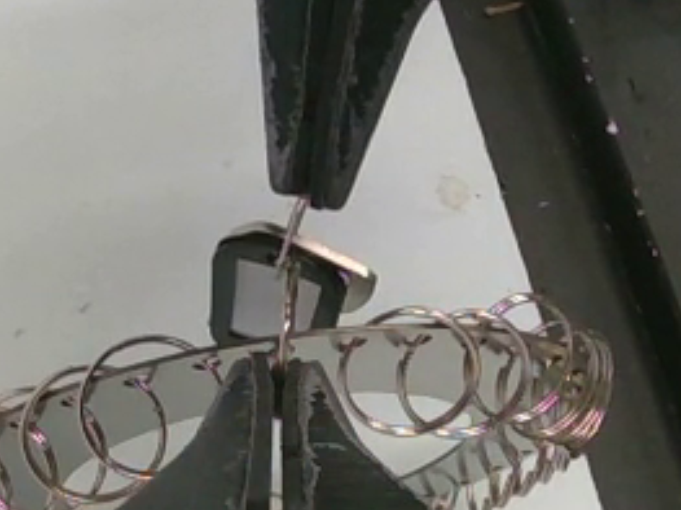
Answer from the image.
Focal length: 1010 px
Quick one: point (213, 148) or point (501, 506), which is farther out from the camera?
point (213, 148)
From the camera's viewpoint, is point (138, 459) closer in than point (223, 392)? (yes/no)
no
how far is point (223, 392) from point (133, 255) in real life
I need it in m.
0.183 m
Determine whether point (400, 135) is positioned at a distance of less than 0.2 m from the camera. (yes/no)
no
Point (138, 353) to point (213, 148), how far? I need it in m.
0.072 m
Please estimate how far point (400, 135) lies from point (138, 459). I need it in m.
0.134 m
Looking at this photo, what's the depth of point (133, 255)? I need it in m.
0.306 m
